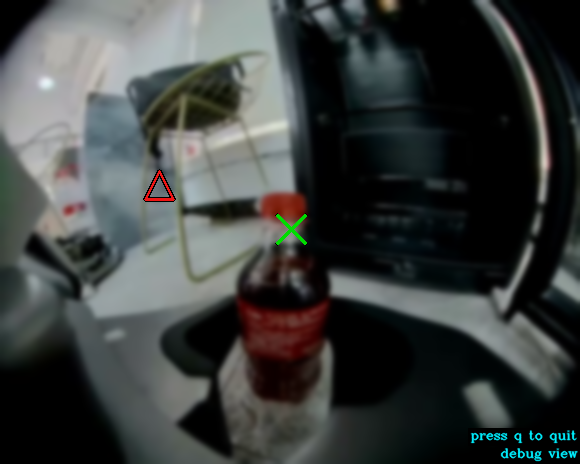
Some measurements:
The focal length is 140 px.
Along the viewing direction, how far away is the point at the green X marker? The point at the green X marker sits about 3.2 inches away.
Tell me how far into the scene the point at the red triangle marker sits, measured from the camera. Around 25.5 inches.
